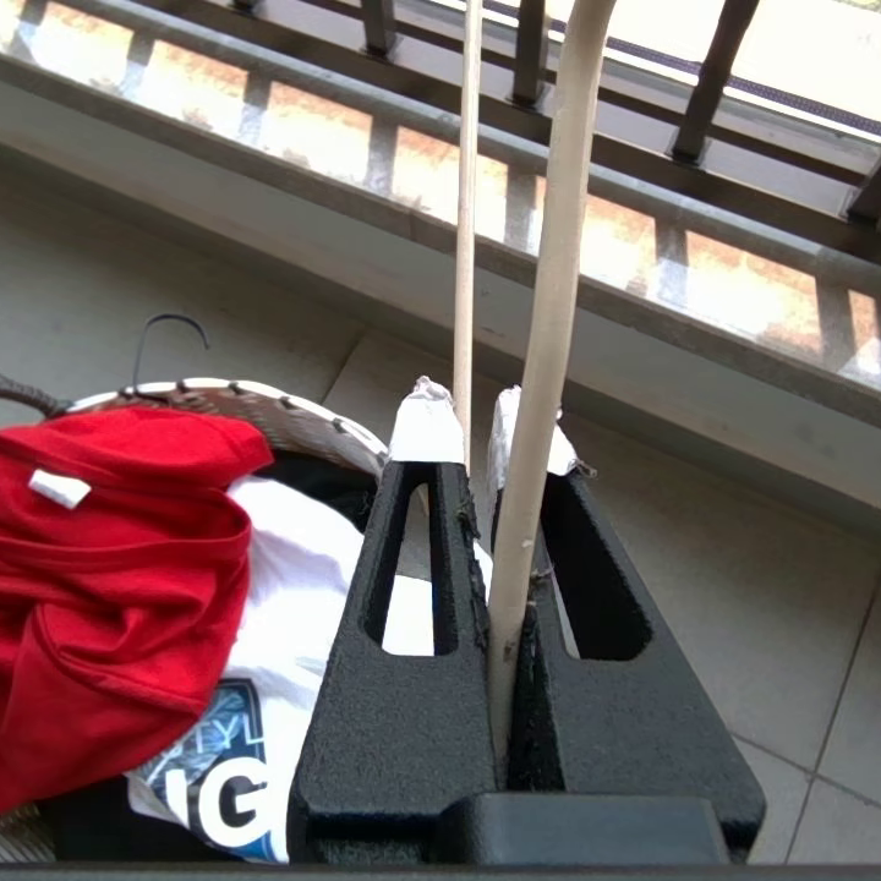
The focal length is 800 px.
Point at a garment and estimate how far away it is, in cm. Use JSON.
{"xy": [31, 619], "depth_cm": 42.5}
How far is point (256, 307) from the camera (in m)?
0.923
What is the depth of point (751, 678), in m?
0.747
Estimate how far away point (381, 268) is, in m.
0.752
